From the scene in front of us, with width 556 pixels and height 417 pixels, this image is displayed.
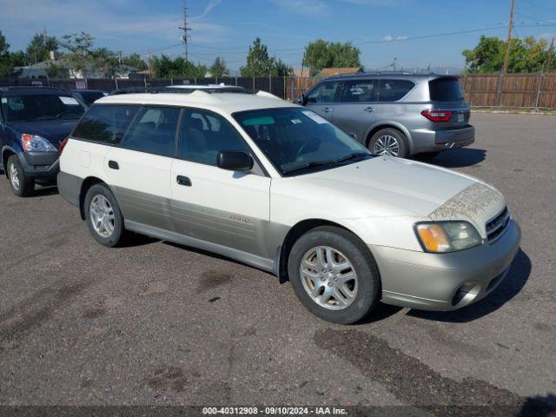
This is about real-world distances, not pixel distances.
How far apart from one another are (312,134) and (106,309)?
239cm

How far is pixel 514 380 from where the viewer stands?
2775mm

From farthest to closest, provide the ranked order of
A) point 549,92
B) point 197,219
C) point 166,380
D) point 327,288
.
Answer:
point 549,92, point 197,219, point 327,288, point 166,380

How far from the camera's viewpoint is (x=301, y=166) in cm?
384

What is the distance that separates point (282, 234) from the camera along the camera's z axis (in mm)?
3562

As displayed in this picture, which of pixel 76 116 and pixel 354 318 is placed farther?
pixel 76 116

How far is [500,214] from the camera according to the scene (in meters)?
3.56

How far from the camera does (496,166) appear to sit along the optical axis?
945 cm

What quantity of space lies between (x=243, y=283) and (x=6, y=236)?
334 cm

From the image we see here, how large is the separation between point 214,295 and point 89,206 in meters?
2.15

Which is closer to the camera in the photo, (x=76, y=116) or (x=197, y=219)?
(x=197, y=219)

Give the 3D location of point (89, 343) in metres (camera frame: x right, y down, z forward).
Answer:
(-1.34, 0.96, 3.27)

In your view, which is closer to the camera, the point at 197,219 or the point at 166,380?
the point at 166,380

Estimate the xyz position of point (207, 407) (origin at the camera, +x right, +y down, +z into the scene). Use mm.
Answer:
(-404, 1131, 2635)

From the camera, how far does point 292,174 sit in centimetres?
370

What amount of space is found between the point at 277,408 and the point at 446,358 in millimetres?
1183

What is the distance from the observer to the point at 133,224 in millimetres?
4789

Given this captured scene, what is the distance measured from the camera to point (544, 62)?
64.6m

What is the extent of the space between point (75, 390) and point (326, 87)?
8534 mm

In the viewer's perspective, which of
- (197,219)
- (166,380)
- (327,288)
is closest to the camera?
(166,380)

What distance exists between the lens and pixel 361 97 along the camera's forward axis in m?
9.49

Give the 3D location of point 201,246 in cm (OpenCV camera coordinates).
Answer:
(-69, 35, 422)

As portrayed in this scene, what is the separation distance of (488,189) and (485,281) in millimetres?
1004
